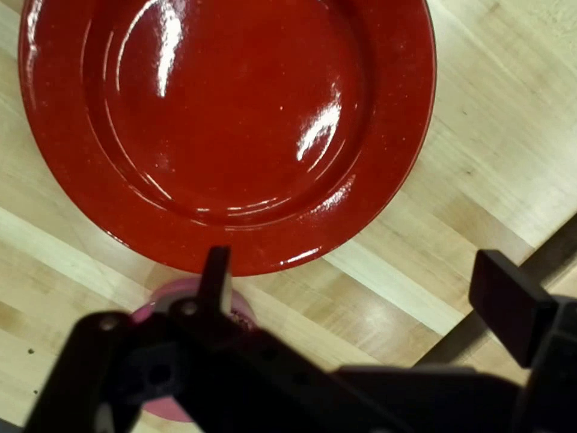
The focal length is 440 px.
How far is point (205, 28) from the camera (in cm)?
28.3
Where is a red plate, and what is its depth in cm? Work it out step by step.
Position in the image: (230, 113)
Edge pixels: (35, 137), (423, 137)
Apparent size = 423 − 35 = 388 px
Actual size ≈ 25.7 cm
Depth = focal length × actual size ÷ apparent size = 440 × 25.7 ÷ 388 = 29.1 cm
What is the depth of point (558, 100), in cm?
31.3
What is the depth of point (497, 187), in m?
0.339
